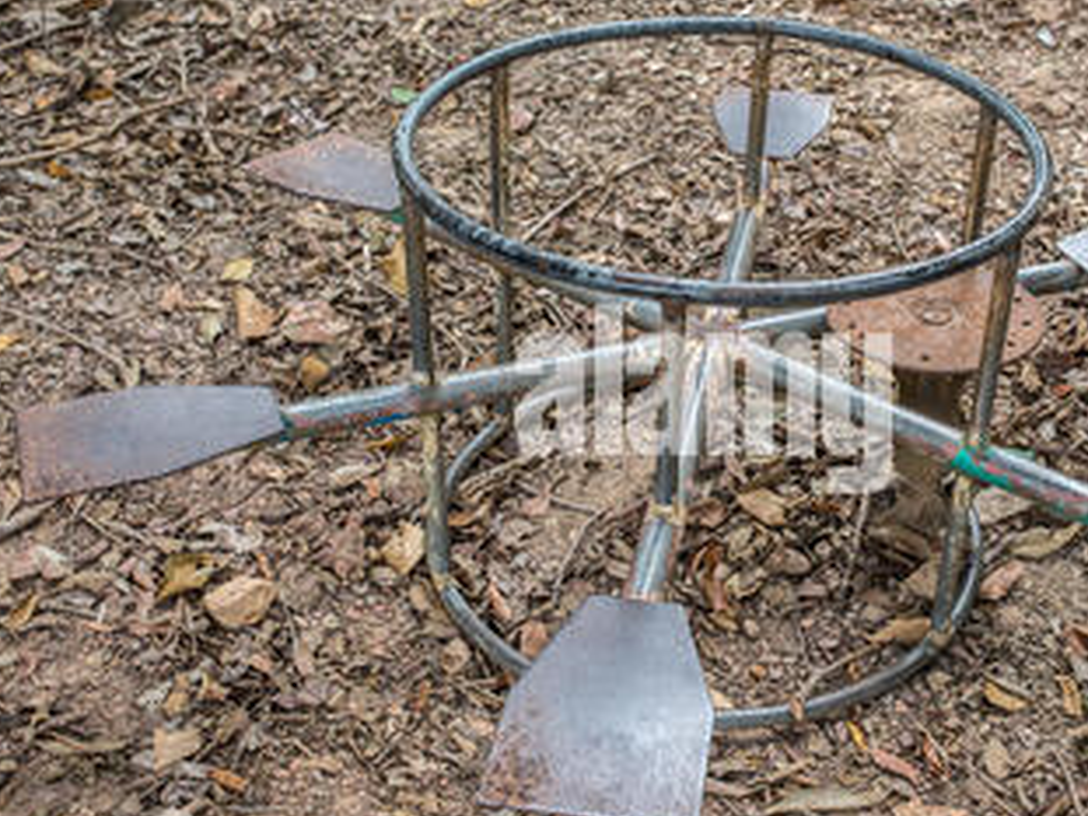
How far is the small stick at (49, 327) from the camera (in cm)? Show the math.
Opposite edges: (4, 302), (137, 384)
Actual size ≈ 33.6 cm
Size in the image = √((137 − 4)² + (384 − 302)²) = 156 px
Focal length ≈ 1370 px
Depth = focal length × actual size ÷ size in the image = 1370 × 33.6 ÷ 156 = 295.1 cm
